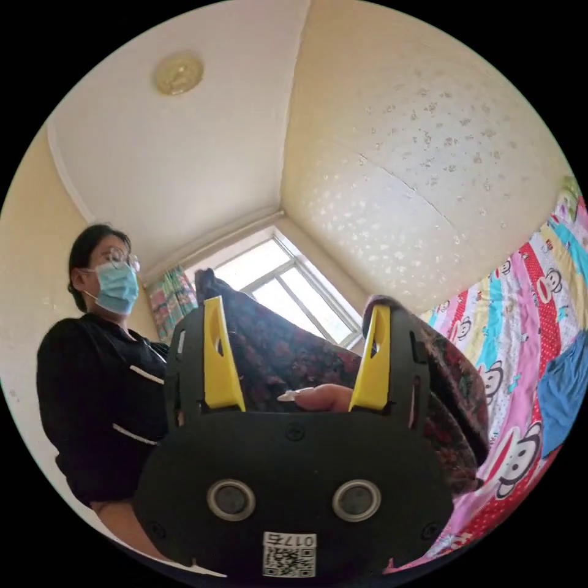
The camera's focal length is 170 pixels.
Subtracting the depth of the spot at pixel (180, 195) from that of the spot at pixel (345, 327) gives 2.3 ft.
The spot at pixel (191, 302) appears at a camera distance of 6.1 ft.
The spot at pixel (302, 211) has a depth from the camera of 7.6 ft.
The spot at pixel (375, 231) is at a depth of 5.1 ft.
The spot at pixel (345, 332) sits 7.3 ft from the camera.
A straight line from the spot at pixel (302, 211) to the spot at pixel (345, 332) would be 6.1 ft long.
